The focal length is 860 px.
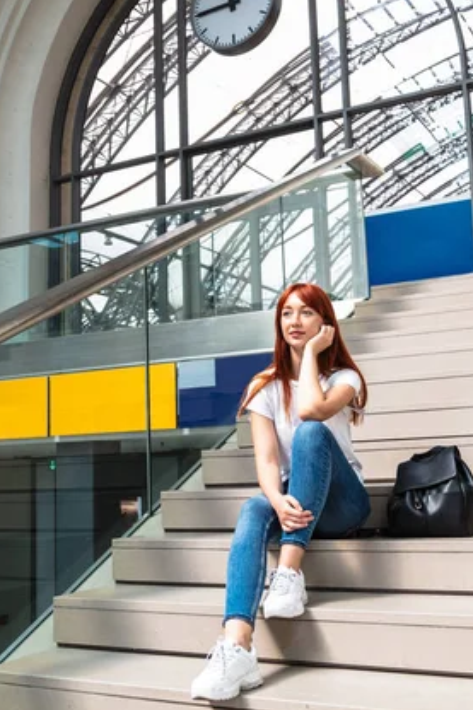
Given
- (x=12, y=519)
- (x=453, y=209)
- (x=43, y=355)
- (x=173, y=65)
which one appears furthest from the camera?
(x=173, y=65)

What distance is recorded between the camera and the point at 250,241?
4.53 metres

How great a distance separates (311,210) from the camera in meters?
4.83

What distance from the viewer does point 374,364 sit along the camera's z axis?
3652 mm

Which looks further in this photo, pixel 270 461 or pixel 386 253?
pixel 386 253

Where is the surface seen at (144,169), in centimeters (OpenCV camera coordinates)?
(-93, -187, 871)

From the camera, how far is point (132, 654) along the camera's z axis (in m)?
2.35

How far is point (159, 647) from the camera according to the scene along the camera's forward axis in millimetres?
2334

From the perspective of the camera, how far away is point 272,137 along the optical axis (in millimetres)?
8139

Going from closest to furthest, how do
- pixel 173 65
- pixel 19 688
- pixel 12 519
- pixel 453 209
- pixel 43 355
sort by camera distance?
pixel 19 688, pixel 12 519, pixel 43 355, pixel 453 209, pixel 173 65

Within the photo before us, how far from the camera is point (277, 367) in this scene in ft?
8.64

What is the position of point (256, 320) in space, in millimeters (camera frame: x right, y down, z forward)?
(107, -183, 4499)

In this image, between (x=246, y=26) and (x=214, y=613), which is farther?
(x=246, y=26)

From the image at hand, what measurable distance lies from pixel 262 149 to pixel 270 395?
237 inches

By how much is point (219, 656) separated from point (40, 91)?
8075 millimetres

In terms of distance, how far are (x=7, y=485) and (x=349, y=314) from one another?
2.07 meters

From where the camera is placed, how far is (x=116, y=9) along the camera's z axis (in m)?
9.06

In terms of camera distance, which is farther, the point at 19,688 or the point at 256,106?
the point at 256,106

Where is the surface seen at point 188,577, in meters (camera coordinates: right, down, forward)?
(-0.14, 0.66, 2.59)

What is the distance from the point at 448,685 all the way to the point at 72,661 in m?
1.00

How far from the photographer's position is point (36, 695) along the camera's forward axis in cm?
218

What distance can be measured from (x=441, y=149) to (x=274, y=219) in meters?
3.55

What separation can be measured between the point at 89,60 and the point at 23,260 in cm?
437
